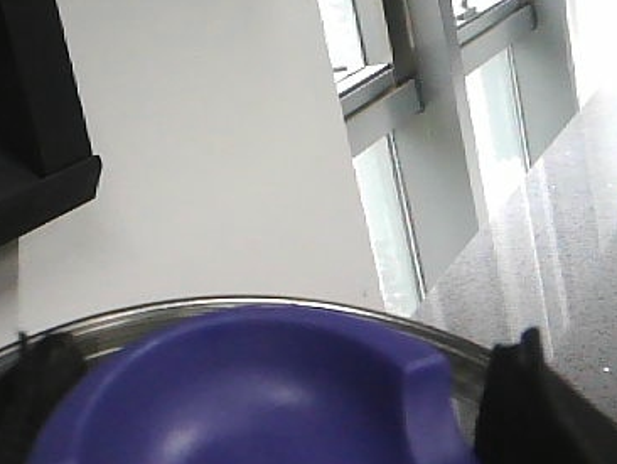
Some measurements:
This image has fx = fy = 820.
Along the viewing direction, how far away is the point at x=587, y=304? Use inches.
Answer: The point at x=587, y=304 sits about 33.4 in away.
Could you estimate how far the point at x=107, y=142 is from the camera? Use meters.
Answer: About 0.517 m from the camera.
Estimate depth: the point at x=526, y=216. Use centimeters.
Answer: 109.6 cm or so.
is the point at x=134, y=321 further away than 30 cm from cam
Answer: No.
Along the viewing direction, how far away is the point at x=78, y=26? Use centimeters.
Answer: Approximately 49.1 cm.
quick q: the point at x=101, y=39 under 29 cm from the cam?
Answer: No.
